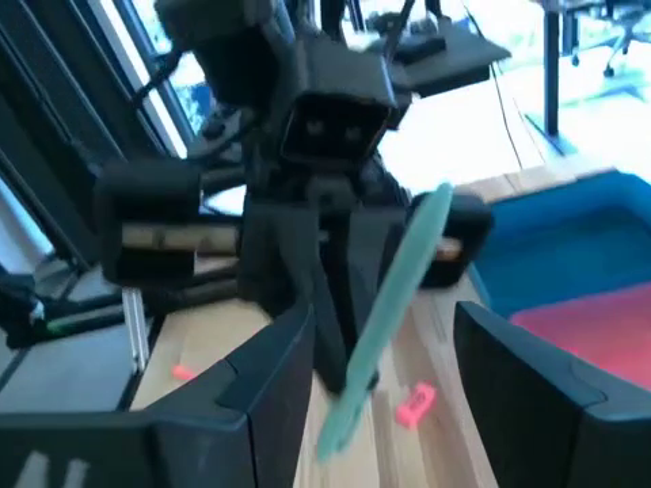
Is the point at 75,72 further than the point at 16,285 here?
Yes

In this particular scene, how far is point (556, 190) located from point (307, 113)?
526 millimetres

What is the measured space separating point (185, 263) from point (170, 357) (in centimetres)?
48.7

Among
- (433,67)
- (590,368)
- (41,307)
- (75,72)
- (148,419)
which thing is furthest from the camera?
(75,72)

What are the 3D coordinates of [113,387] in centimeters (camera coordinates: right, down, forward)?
(-29.1, 19.7, 61.4)

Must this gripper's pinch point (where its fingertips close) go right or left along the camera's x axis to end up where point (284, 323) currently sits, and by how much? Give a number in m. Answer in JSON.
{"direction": "left", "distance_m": 0.025}

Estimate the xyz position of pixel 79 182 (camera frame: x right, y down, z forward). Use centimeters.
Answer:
(-31.8, -8.0, 58.0)

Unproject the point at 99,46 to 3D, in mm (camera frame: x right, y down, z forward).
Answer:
(-1379, -1209, 2737)

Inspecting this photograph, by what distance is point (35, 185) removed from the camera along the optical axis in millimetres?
2534

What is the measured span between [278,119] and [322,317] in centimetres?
8.9

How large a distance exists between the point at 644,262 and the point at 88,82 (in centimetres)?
306.1

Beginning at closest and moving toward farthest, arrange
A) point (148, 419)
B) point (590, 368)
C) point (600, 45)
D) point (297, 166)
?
point (148, 419), point (590, 368), point (297, 166), point (600, 45)

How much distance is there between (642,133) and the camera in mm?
2335

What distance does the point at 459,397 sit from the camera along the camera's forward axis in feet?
1.489

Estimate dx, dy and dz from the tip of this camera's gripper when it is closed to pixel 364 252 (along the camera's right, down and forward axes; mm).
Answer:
(1, -15, 81)

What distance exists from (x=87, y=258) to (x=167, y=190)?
9.897 ft

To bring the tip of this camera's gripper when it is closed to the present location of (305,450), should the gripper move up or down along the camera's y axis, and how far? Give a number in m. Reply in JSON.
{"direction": "down", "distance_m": 0.197}

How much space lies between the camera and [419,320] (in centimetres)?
55.7

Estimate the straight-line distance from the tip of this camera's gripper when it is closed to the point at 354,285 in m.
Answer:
0.073

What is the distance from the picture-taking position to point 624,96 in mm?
2734

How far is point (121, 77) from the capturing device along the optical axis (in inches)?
114.92

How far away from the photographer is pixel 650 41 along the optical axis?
124.49 inches

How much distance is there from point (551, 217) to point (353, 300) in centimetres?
54.1

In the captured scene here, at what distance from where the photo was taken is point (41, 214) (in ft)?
8.817

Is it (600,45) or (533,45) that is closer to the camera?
(533,45)

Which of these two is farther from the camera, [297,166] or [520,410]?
[297,166]

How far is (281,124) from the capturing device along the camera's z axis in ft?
0.625
